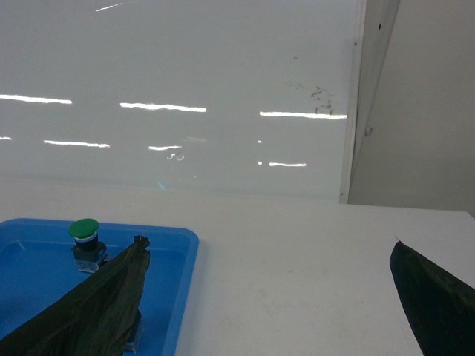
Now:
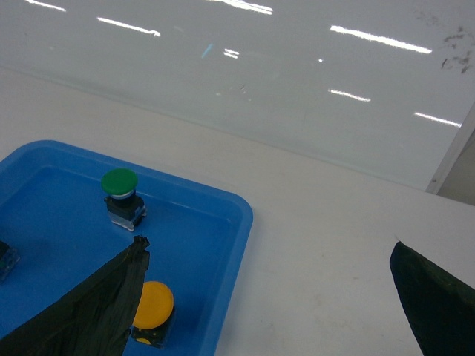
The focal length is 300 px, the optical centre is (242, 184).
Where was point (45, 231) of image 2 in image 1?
[17, 289]
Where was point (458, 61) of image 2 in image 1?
[324, 107]
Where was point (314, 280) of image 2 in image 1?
[257, 279]
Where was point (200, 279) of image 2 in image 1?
[162, 297]
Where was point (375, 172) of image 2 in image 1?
[297, 198]
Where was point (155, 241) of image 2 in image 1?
hidden
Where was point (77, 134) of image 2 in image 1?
[40, 214]
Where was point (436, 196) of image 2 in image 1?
[346, 205]
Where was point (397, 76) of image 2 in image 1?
[289, 124]
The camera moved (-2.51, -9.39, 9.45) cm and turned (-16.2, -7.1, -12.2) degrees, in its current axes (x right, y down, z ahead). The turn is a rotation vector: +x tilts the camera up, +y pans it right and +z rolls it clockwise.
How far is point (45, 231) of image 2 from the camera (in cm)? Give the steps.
Same point in image 1: (17, 289)
Lens distortion: small
Without the rotation = (17, 289) rotated by (16.2, 7.1, 12.2) degrees = (70, 156)
Shift in y = 156 - 231 = -75 px
Pixels from centre = 156 - 184 = -28 px
Depth = (focal length · move down - pixels from centre · move ahead) / shift = (300 · (-9.39) - (-28) · 9.45) / (-75) = (-2817 - (-264.6)) / (-75) = -2552.4 / (-75) = 34.0 cm
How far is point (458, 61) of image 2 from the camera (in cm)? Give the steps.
Same point in image 1: (324, 107)
Lens distortion: small
Without the rotation = (324, 107) rotated by (16.2, 7.1, 12.2) degrees = (405, 29)
Shift in x = 405 - 458 = -53 px
Pixels from centre = 405 - 242 = 163 px
Depth = (focal length · move right - pixels from centre · move ahead) / shift = (300 · (-2.51) - 163 · 9.45) / (-53) = (-753 - 1540.35) / (-53) = -2293.35 / (-53) = 43.3 cm
